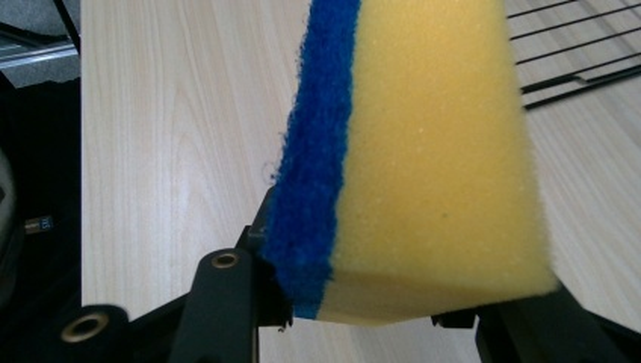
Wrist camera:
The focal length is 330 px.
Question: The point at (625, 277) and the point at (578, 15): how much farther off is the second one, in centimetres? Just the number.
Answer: 7.9

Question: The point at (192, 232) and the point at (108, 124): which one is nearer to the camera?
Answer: point at (192, 232)

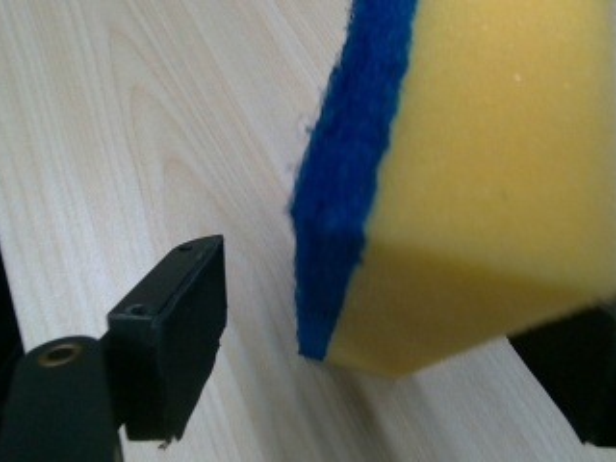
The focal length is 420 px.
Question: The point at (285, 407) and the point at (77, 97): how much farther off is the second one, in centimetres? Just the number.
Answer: 5.2

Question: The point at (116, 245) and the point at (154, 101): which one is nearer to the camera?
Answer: point at (116, 245)

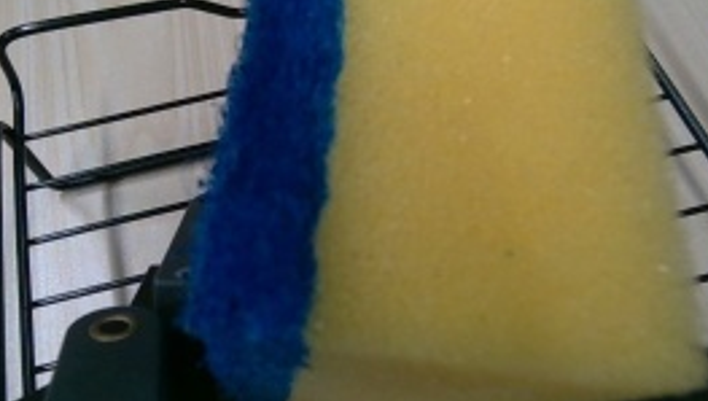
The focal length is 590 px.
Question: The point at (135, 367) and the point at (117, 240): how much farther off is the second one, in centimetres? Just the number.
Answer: 12.4

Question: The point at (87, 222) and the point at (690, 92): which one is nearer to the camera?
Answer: point at (87, 222)

